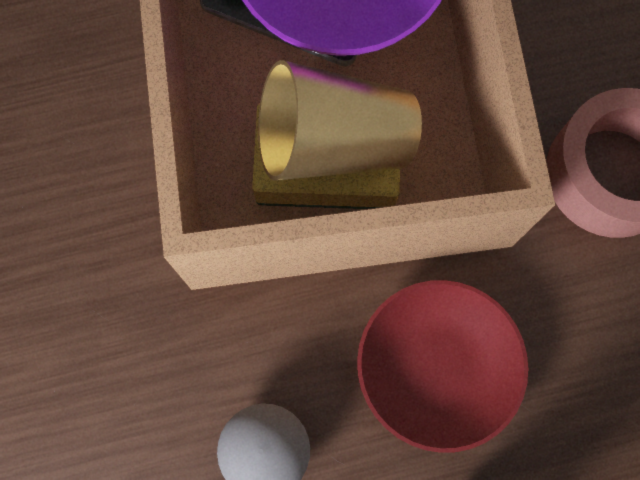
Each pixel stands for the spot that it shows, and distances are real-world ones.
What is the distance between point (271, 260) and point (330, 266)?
66mm

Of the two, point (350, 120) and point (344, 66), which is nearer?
point (350, 120)

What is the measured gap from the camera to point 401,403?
608mm

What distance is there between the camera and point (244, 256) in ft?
1.803

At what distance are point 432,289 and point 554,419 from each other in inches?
5.40

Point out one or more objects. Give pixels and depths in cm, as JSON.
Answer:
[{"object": "ball", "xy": [263, 445], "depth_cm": 54.3}]

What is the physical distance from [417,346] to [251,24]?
0.997 ft

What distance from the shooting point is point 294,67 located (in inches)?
21.05

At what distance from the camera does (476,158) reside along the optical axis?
661 millimetres

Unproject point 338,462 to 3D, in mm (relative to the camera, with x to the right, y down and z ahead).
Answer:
(14, 169, 605)

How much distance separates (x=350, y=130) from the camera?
539 millimetres

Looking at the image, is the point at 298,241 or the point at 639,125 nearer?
the point at 298,241

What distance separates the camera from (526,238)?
25.49 inches

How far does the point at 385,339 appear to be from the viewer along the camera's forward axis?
0.616m

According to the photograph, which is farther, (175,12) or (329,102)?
(175,12)

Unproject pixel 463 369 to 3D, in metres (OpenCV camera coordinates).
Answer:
(0.111, 0.100, 0.618)

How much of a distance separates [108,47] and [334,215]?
0.290 m

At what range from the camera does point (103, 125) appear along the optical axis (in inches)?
26.33
